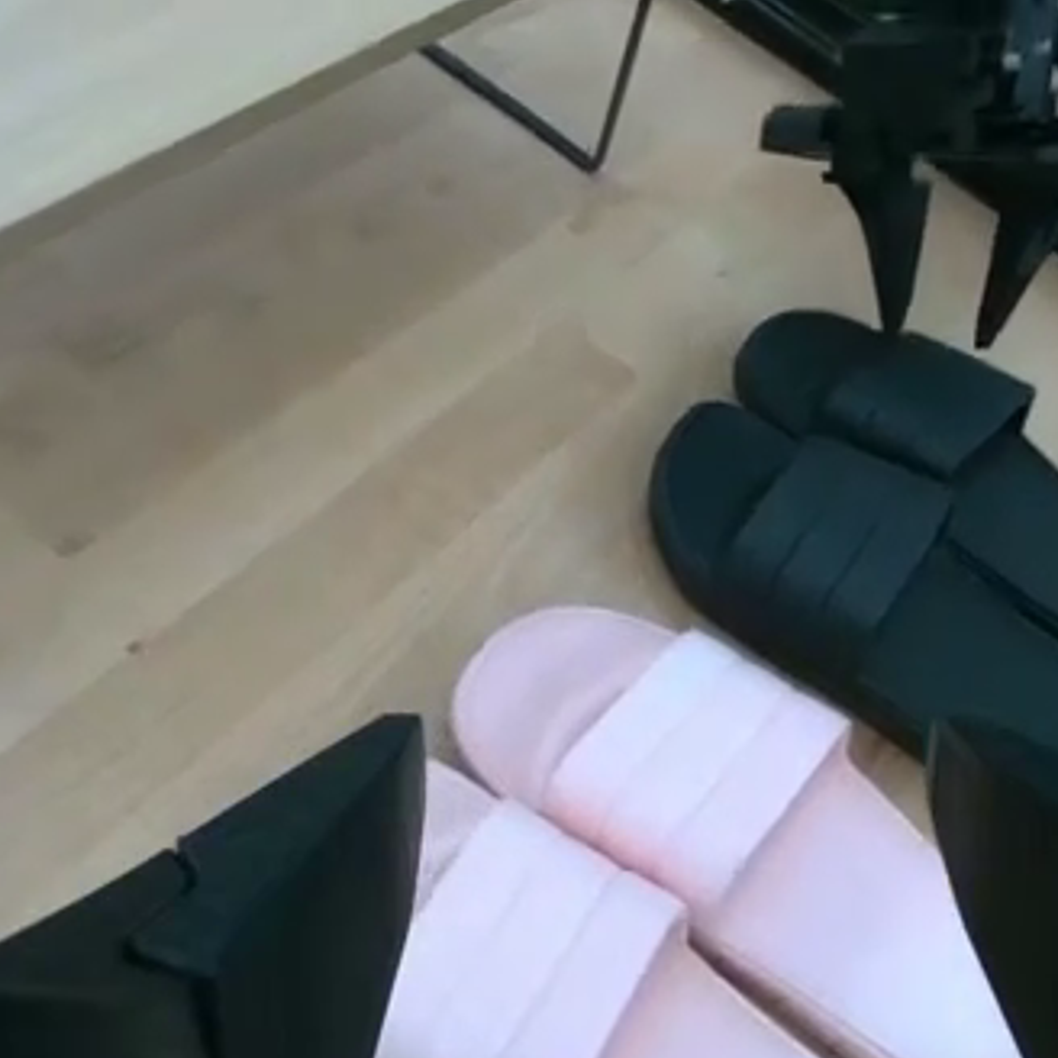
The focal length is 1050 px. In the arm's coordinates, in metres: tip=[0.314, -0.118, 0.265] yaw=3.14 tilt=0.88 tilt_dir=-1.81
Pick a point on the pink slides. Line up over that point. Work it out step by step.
Pink slides: at (685, 840)
Going straight down, the gripper lands at: (424, 1011)
Gap right in the picture ≈ 0.082 m
Gap up in the picture ≈ 0.055 m
Picture right, in the arm's axes = (cos(yaw), sin(yaw)) = (cos(3.14), sin(3.14)) = (-1.000, 0.002)
Picture up, in the arm's axes = (-sin(yaw), cos(yaw)) = (-0.002, -1.000)
Move = gap right · picture right + gap up · picture up = 0.082 · (-1.000, 0.002) + 0.055 · (-0.002, -1.000) = (-0.082, -0.055) m
Target = tip + move = (0.314, -0.118) + (-0.082, -0.055) = (0.232, -0.173) m
Distance to move = √((-0.082)² + (-0.055)²) = 0.099 m
Already lined up (within 0.02 m)? 0.099 ≥ 0.02, so no
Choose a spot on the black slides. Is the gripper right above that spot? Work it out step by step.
Black slides: at (911, 546)
Going straight down, the gripper lands at: (424, 1011)
Gap right in the picture ≈ 0.179 m
Gap up in the picture ≈ 0.176 m
Picture right, in the arm's axes = (cos(yaw), sin(yaw)) = (cos(3.14), sin(3.14)) = (-1.000, 0.002)
Picture up, in the arm's axes = (-sin(yaw), cos(yaw)) = (-0.002, -1.000)
Move = gap right · picture right + gap up · picture up = 0.179 · (-1.000, 0.002) + 0.176 · (-0.002, -1.000) = (-0.179, -0.176) m
Target = tip + move = (0.314, -0.118) + (-0.179, -0.176) = (0.135, -0.294) m
Distance to move = √((-0.179)² + (-0.176)²) = 0.251 m
Lined up (within 0.02 m)? 0.251 ≥ 0.02, so no
